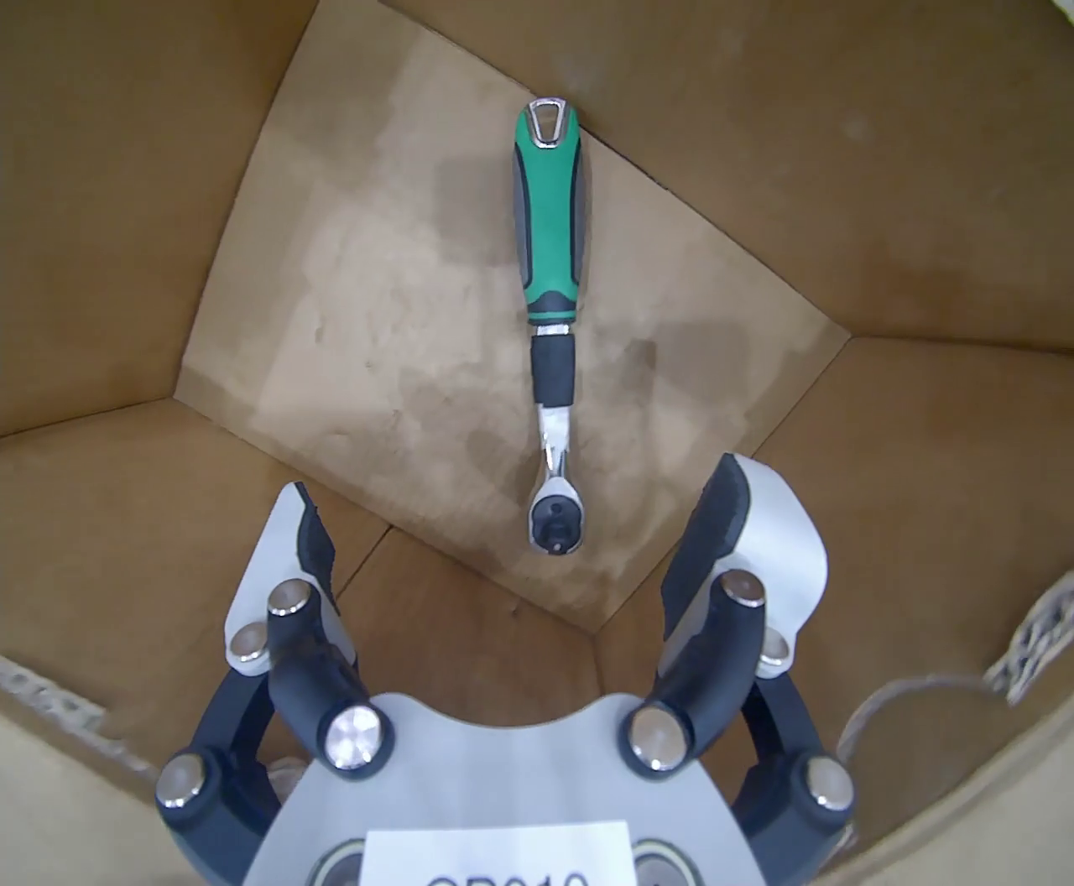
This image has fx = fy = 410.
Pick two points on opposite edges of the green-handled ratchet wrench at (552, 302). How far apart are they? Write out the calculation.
Actual size ≈ 20.2 cm
Opposite edges: (546, 98), (560, 554)
Size in pixels = √((560 − 546)² + (554 − 98)²) = 456 px
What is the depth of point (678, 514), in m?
0.230
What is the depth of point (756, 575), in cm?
8.0
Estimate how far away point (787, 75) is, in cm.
9.3
